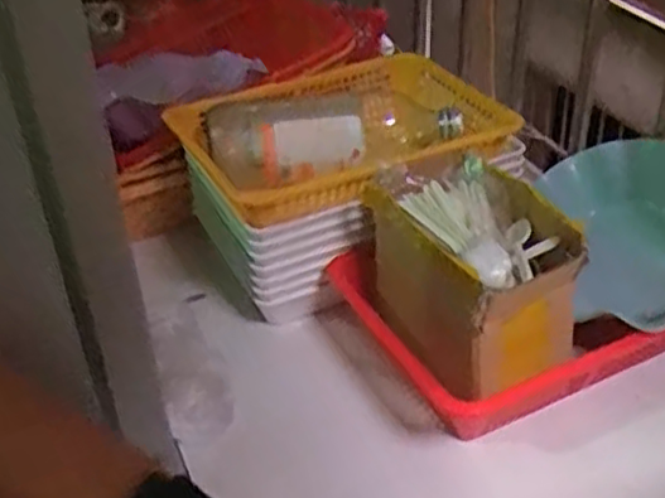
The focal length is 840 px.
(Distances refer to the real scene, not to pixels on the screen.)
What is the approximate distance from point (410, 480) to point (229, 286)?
0.485m

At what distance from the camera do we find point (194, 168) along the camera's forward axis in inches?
35.67

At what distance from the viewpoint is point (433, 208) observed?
0.688 m

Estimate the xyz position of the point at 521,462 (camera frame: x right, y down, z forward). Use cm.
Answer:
(14.9, 16.8, 65.2)

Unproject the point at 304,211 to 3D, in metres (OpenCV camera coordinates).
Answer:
(-0.024, -0.033, 0.733)

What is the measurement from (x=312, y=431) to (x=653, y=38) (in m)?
0.639

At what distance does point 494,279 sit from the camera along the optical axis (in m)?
0.621

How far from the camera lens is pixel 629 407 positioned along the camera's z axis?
686 mm

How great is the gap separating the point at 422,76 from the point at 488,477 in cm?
47.2

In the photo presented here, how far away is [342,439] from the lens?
697 mm

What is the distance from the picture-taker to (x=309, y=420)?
0.718m

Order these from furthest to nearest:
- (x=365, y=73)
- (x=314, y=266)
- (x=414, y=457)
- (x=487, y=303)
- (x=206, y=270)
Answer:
(x=206, y=270), (x=365, y=73), (x=314, y=266), (x=414, y=457), (x=487, y=303)

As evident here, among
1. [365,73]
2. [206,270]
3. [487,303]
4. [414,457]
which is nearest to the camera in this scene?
[487,303]

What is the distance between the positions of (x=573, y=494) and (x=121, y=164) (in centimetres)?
52.3

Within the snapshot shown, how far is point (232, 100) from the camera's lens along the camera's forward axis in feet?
2.678

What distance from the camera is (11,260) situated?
0.535 m

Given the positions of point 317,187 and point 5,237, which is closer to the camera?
point 5,237

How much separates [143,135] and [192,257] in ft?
0.601

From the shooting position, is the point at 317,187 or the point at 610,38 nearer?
the point at 317,187

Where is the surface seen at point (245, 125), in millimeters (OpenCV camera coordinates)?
(-84, -120, 818)

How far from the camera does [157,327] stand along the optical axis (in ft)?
2.402

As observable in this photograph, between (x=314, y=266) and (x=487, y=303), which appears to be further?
(x=314, y=266)

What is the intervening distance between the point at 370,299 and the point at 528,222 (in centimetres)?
16.8
